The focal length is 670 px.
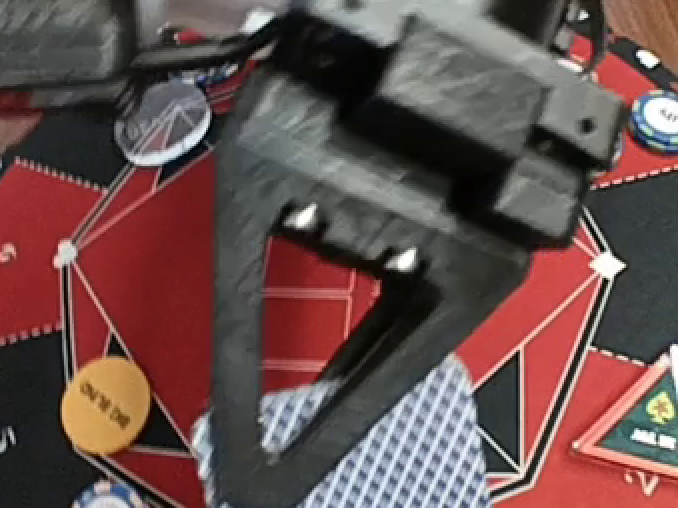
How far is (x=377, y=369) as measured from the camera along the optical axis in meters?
0.14

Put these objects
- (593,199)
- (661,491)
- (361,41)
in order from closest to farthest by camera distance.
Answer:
1. (361,41)
2. (661,491)
3. (593,199)

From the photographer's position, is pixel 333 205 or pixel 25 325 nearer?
pixel 333 205

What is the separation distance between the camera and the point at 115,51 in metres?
0.12

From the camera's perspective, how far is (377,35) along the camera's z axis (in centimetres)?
10.0

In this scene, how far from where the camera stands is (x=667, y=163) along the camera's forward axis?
32.8 centimetres

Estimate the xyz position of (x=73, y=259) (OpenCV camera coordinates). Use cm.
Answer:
(-15.0, 0.3, 35.9)

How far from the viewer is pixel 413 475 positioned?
0.14 metres

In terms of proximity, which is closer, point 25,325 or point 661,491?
point 661,491

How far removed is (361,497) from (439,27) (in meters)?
0.10

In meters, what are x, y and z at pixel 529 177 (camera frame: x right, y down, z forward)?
(0.033, -0.013, 0.113)

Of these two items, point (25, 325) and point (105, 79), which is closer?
point (105, 79)

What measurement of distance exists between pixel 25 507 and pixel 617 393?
0.28m

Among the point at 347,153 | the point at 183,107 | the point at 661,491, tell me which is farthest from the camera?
the point at 183,107

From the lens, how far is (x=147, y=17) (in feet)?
0.43

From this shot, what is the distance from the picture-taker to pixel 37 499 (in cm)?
28.8

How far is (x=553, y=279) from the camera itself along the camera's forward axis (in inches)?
12.02

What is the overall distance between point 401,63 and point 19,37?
0.246 ft

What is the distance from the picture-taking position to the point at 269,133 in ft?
0.39

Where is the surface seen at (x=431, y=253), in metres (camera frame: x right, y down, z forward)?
(0.018, 0.000, 0.128)

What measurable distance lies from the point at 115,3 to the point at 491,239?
88 mm

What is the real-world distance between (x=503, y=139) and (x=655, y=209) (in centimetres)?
24.9
